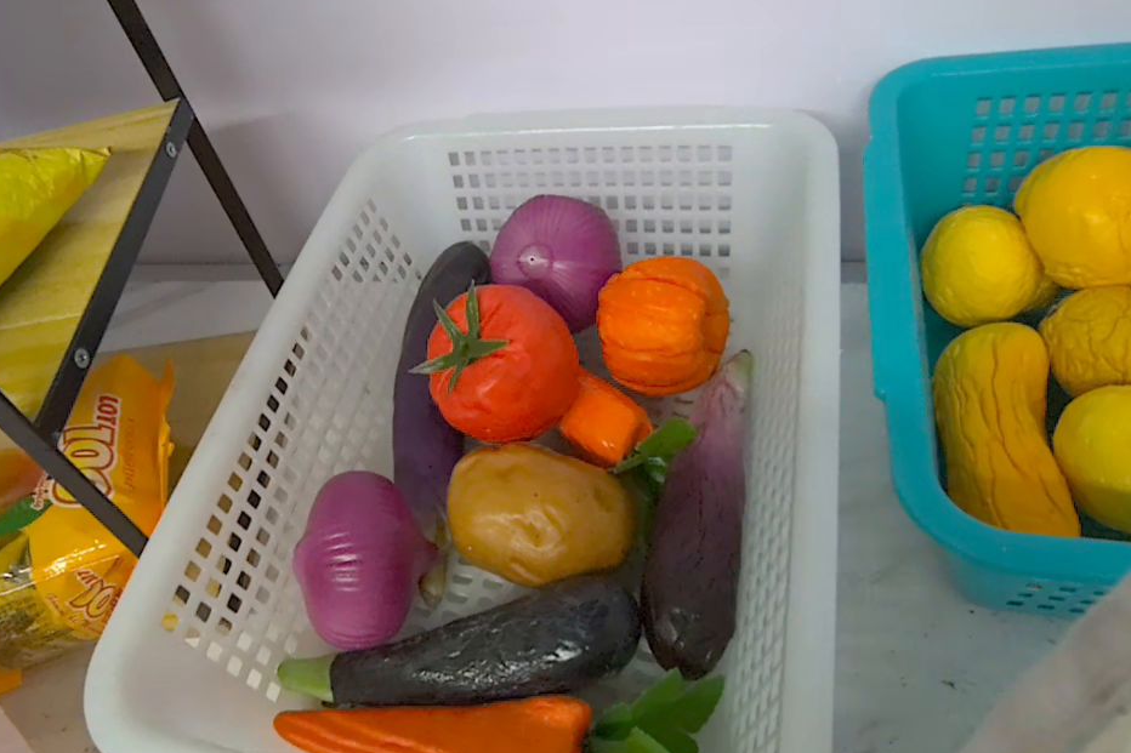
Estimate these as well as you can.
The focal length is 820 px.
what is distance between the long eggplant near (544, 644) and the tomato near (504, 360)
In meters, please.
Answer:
0.117 m
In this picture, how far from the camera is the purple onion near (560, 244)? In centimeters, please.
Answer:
43.6 cm
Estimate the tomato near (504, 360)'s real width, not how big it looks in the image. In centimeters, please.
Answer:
7.1 cm
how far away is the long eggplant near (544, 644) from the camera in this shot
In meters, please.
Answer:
0.337 m
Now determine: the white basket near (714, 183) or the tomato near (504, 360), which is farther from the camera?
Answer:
the white basket
